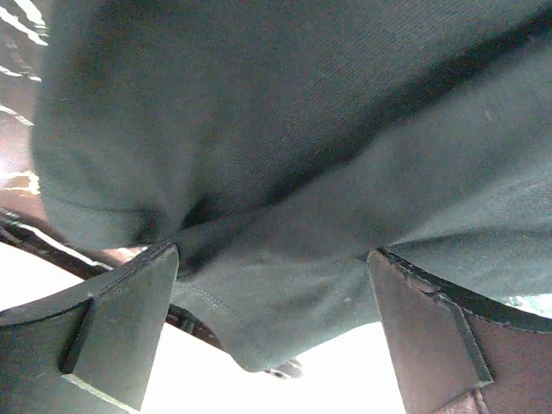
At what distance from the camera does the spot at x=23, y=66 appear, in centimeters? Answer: About 13 centimeters from the camera.
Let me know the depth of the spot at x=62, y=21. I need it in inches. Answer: Close to 4 inches.
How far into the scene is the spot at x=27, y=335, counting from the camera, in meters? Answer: It's 0.06 meters away.
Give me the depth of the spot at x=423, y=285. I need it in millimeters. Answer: Somewhere near 98 millimeters.
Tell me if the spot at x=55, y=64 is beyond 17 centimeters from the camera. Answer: No
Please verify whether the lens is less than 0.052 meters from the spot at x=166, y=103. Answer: No
